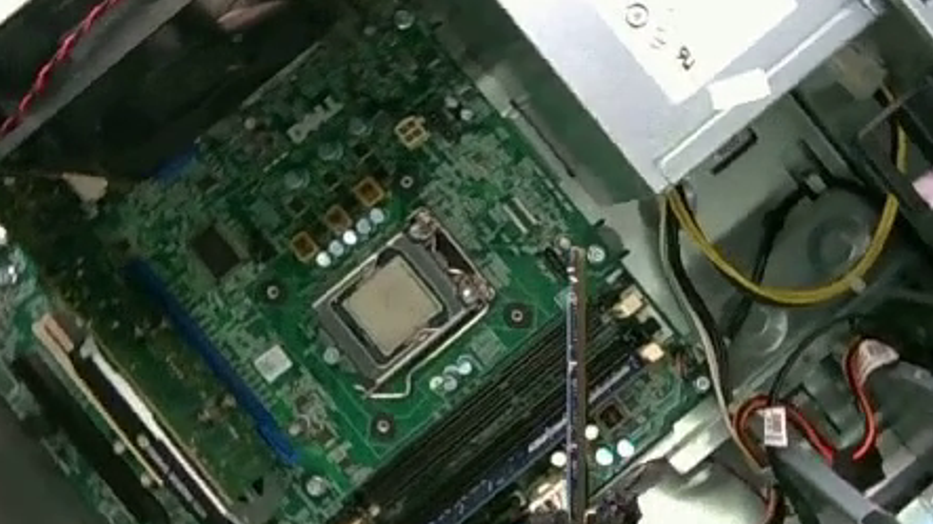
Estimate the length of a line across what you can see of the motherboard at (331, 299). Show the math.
Real span ≈ 24.5 cm
Edges: (81, 489), (532, 147)
Span in the image = √((532 − 81)² + (489 − 147)²) = 566 px
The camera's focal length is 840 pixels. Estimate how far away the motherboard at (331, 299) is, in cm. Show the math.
Distance = focal length × real span / span in the image = 840 × 24.5 / 566 = 36.4 cm
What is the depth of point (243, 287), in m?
0.36
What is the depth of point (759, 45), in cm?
22.2
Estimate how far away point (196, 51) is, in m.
0.26
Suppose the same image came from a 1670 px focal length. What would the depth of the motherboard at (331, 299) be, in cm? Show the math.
Distance = focal length × real span / span in the image = 1670 × 24.5 / 566 = 72.3 cm
